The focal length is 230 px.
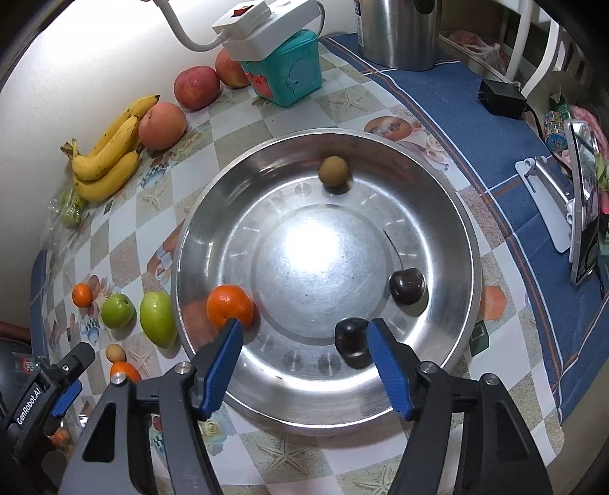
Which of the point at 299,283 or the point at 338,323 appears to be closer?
the point at 338,323

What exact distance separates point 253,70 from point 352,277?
0.25 m

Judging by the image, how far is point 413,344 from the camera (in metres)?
0.15

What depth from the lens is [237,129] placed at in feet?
0.81

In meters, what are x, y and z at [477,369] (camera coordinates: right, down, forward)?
(0.141, 0.088, 0.135)

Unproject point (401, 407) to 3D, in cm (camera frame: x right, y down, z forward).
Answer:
(3.3, 4.9, 6.2)

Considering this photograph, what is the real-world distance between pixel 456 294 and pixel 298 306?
0.12 m

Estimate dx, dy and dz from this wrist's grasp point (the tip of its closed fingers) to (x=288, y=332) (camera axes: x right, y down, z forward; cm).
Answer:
(-1.3, 1.9, 4.8)

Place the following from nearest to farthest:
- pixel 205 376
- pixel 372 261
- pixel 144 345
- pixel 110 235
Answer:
pixel 205 376
pixel 372 261
pixel 144 345
pixel 110 235

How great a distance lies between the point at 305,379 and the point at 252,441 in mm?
82

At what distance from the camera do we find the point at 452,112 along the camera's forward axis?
19.7cm

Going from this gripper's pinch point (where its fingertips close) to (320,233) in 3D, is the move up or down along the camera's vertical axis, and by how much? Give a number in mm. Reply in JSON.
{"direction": "up", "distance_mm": 60}

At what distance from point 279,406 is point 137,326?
0.611 ft

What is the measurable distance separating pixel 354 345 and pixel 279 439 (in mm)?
108

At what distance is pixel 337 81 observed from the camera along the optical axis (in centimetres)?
24.1

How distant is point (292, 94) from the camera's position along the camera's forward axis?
226mm

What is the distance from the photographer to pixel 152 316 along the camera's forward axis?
16.9 cm

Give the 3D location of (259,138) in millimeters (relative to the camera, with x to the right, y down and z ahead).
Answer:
(-50, -140, 234)

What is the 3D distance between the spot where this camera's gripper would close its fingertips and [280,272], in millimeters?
70

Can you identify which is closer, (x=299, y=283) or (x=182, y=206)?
(x=299, y=283)

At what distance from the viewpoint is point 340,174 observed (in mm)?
181

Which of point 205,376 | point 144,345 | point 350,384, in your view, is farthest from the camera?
point 144,345

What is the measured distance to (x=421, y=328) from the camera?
0.504ft

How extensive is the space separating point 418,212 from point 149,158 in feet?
1.23

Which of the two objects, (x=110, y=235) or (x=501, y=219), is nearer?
(x=501, y=219)

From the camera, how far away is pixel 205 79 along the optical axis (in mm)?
241

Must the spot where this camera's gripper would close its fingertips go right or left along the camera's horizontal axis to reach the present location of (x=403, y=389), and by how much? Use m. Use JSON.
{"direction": "right", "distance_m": 0.032}
